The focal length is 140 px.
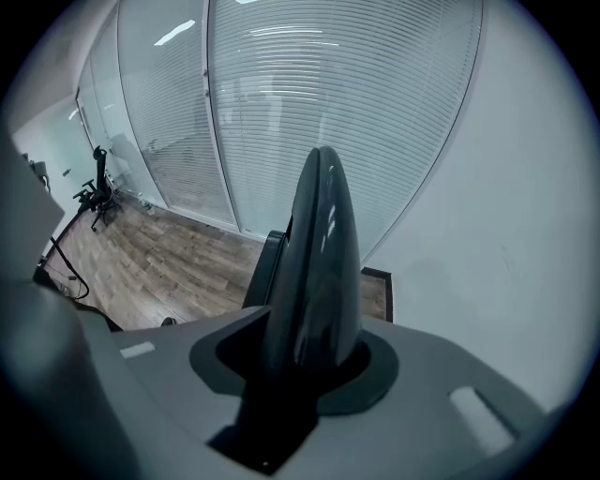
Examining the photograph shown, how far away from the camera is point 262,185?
824 mm

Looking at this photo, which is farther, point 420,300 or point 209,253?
point 209,253

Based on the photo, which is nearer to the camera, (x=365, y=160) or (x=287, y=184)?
(x=365, y=160)

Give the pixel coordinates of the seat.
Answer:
(264, 267)

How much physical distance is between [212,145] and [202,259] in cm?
89.1

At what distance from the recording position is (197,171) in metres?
0.853

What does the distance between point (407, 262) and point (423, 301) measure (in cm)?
34.1

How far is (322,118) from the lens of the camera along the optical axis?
498mm

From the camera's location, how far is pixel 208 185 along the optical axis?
92.9 cm

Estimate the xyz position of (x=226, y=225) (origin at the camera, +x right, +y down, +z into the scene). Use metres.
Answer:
(-0.675, -0.107, 1.226)

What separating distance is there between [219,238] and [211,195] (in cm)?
41.2

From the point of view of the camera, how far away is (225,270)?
104.3 centimetres

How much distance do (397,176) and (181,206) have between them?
1858 millimetres

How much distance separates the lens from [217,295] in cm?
91.7

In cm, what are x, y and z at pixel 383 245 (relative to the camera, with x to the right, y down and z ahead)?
(57.4, 5.5, 87.9)

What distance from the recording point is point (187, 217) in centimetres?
130.2

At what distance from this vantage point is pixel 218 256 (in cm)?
111.0

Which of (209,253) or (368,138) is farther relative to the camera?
(209,253)

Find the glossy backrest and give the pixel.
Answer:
[318,254]
